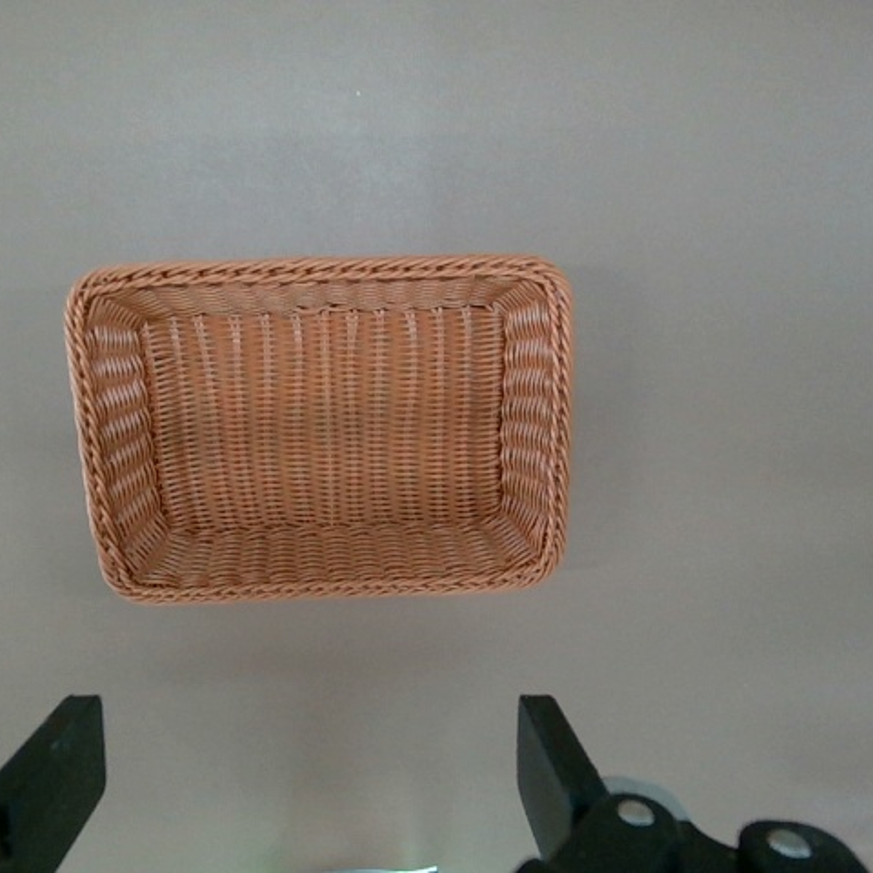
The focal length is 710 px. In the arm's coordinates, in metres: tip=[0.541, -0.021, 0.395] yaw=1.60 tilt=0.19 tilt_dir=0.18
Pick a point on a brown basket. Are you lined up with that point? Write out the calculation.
Brown basket: at (308, 428)
Going straight down, the gripper lands at: (327, 386)
Offset right in the image ≈ -0.017 m
Offset up in the image ≈ -0.032 m
Image right, in the arm's axes = (cos(yaw), sin(yaw)) = (cos(1.60), sin(1.60)) = (-0.029, 1.000)
Image up, in the arm's axes = (-sin(yaw), cos(yaw)) = (-1.000, -0.029)
Move = offset right * image right + offset up * image up = -0.017 * (-0.029, 1.000) + (-0.032) * (-1.000, -0.029) = (0.032, -0.016) m
Goal = tip + move = (0.541, -0.021) + (0.032, -0.016) = (0.573, -0.037) m
Distance to move = sqrt(0.032^2 + (-0.016)^2) = 0.036 m
Lined up (within 0.02 m)? 0.036 >= 0.02, so no
